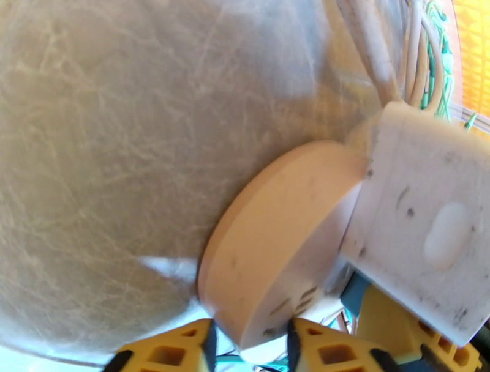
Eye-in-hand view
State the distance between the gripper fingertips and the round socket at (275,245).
About 1.7 in straight-line.
